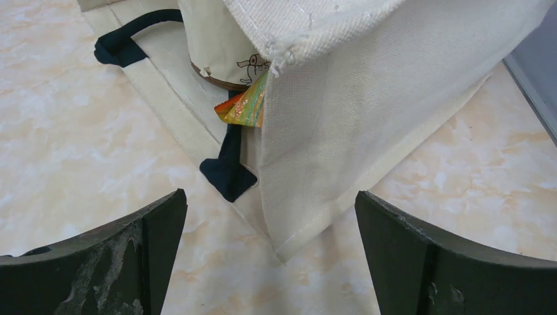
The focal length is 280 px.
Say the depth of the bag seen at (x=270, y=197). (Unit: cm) about 14.3 cm
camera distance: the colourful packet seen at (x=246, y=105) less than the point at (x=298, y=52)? nope
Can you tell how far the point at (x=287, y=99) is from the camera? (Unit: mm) about 93 mm
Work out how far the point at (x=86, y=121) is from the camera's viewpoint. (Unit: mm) about 269 mm
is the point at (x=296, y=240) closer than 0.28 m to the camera yep
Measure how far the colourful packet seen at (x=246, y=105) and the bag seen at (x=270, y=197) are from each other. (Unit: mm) about 88 mm
